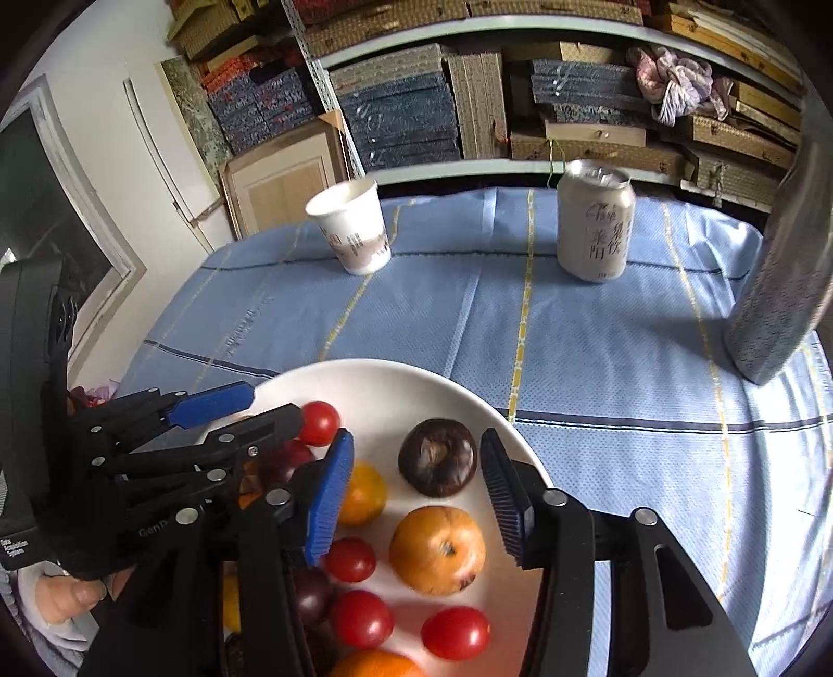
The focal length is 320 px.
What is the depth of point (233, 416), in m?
0.193
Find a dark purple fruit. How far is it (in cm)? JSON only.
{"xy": [438, 454], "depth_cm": 15.7}
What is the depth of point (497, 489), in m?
0.093
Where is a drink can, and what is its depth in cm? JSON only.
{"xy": [597, 198], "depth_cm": 18.2}
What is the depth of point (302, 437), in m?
0.181
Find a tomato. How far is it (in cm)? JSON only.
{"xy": [449, 630], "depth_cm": 9.9}
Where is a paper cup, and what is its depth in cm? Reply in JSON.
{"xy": [345, 210], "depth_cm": 25.8}
